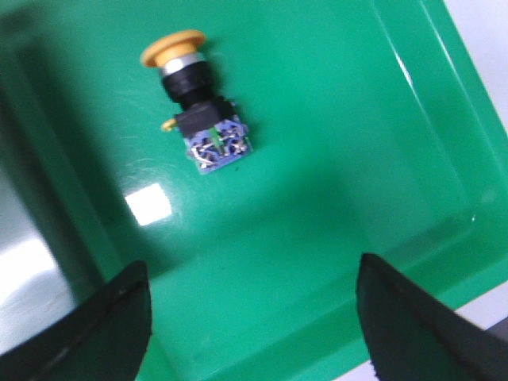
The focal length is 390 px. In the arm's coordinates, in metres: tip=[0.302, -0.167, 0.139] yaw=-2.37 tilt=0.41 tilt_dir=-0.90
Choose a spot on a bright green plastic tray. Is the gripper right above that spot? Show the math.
Bright green plastic tray: pixel (378, 136)
Spot straight below the gripper: (251, 241)
Gap right in the picture ≈ 0.085 m
Gap up in the picture ≈ 0.066 m
Picture right, in the arm's axes = (cos(yaw), sin(yaw)) = (cos(-2.37), sin(-2.37)) = (-0.717, -0.697)
Picture up, in the arm's axes = (-sin(yaw), cos(yaw)) = (0.697, -0.717)
Move = gap right * picture right + gap up * picture up = 0.085 * (-0.717, -0.697) + 0.066 * (0.697, -0.717) = (-0.015, -0.107) m
Goal = tip + move = (0.302, -0.167) + (-0.015, -0.107) = (0.287, -0.274) m
Distance to move = sqrt((-0.015)^2 + (-0.107)^2) = 0.108 m
Lined up (within 0.02 m)? 0.108 >= 0.02, so no
